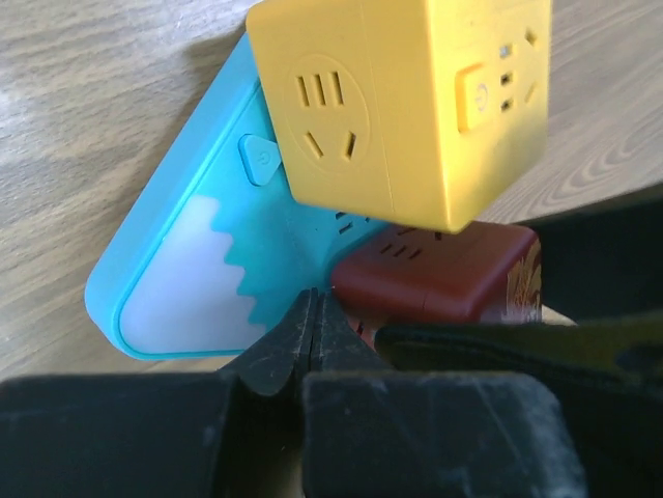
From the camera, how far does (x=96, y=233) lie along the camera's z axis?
0.475ft

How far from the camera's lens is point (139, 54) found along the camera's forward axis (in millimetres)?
135

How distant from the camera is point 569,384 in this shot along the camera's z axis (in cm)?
8.1

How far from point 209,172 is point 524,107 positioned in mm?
87

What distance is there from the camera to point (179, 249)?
114 mm

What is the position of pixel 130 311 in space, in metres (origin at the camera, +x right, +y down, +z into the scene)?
(-0.054, 0.015, 0.107)

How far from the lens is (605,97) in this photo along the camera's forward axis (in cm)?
27.4

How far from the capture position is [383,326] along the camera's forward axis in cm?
13.1

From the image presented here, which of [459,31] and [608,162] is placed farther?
[608,162]

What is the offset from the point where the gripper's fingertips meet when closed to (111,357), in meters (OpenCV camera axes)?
(-0.083, 0.025, 0.011)

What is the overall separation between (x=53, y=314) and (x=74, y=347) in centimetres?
1.5

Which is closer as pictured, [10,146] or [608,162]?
[10,146]

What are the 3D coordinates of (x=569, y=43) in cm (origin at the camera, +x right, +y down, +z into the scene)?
(14.0, -12.6, 23.9)

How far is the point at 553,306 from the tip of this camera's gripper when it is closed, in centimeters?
9.3

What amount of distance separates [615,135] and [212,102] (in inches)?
11.96

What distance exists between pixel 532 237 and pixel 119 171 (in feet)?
0.475

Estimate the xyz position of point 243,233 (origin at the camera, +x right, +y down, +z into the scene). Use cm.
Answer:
(-2.7, -0.6, 12.3)

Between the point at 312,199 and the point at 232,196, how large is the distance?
2.3 centimetres

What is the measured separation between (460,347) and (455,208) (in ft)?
0.120

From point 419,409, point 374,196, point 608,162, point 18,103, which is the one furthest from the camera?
point 608,162

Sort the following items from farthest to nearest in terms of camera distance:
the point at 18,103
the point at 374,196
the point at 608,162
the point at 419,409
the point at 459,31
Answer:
the point at 608,162 > the point at 18,103 > the point at 374,196 > the point at 459,31 > the point at 419,409

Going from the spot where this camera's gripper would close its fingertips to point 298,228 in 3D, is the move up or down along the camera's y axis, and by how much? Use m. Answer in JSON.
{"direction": "up", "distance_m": 0.025}

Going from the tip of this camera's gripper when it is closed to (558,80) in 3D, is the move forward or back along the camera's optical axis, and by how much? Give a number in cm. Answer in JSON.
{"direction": "forward", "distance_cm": 9.6}

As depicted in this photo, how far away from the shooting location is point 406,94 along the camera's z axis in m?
0.084

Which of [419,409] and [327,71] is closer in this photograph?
[419,409]

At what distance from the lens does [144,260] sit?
0.108 meters

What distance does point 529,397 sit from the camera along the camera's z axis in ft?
0.108
